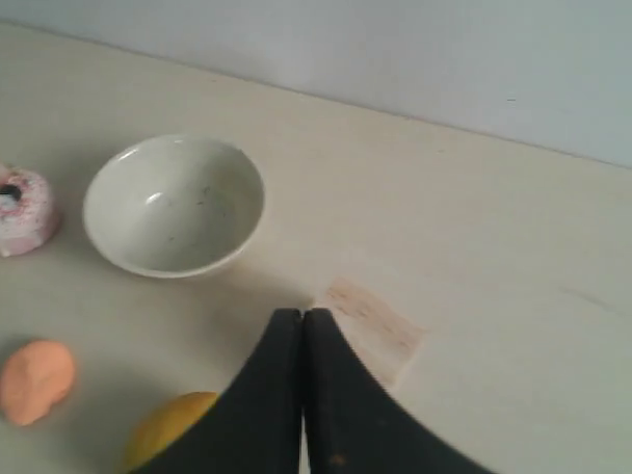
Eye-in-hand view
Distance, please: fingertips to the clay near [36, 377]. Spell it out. two hundred seventy-four millimetres
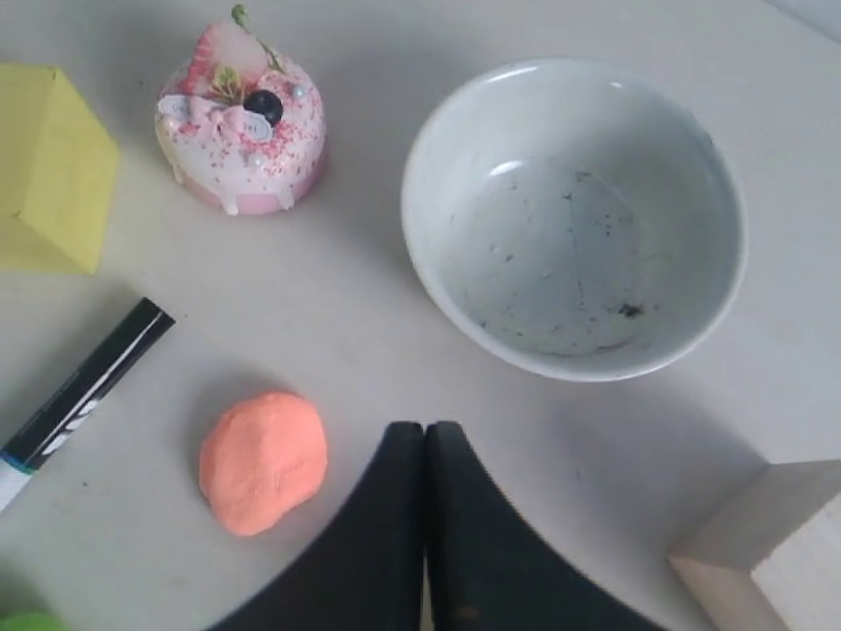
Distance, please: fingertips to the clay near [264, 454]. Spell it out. one hundred thirty-nine millimetres
